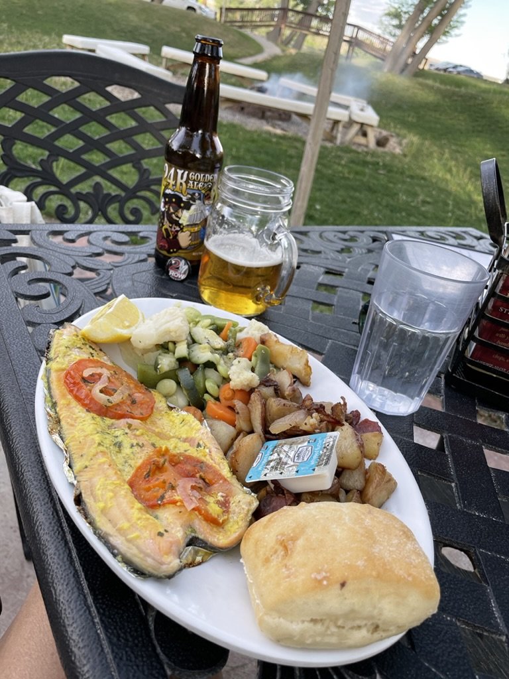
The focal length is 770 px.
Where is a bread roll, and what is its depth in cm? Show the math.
Pixel: (337, 575)
Edges: (244, 565), (439, 587)
Size in the image = √((439 − 244)² + (587 − 565)²) = 196 px
Physical size ≈ 10.7 cm
Depth = focal length × physical size / size in the image = 770 × 10.7 / 196 = 42.0 cm
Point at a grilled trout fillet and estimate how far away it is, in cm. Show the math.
Pixel: (129, 459)
Edges: (48, 351), (213, 550)
Size in the image = √((213 − 48)² + (550 − 351)²) = 259 px
Physical size ≈ 15.9 cm
Depth = focal length × physical size / size in the image = 770 × 15.9 / 259 = 47.3 cm
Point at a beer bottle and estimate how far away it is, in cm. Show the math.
Pixel: (191, 166)
Edges: (175, 278), (209, 37)
Size in the image = √((209 − 175)² + (278 − 37)²) = 243 px
Physical size ≈ 22.2 cm
Depth = focal length × physical size / size in the image = 770 × 22.2 / 243 = 70.3 cm
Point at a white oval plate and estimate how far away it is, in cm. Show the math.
Pixel: (223, 574)
Edges: (38, 435), (399, 637)
Size in the image = √((399 − 38)² + (637 − 435)²) = 414 px
Physical size ≈ 22.9 cm
Depth = focal length × physical size / size in the image = 770 × 22.9 / 414 = 42.6 cm
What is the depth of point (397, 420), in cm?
62.7
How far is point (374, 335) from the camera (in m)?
0.650
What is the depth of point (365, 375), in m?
0.659
